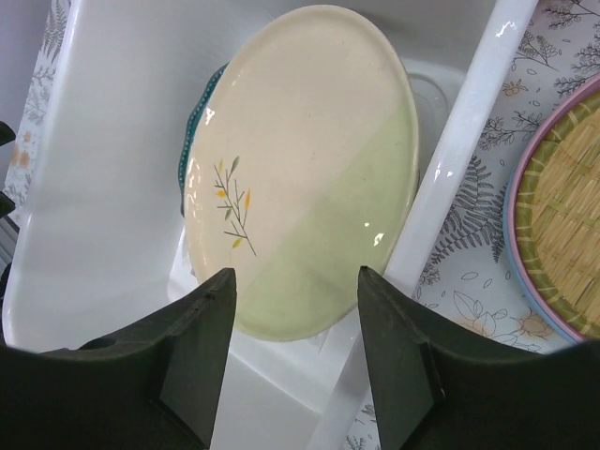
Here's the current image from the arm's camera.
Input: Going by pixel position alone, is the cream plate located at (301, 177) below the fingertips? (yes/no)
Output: No.
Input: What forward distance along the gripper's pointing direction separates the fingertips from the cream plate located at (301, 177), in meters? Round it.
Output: Around 0.08 m to go.
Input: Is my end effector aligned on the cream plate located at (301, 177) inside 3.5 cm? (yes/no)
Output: yes
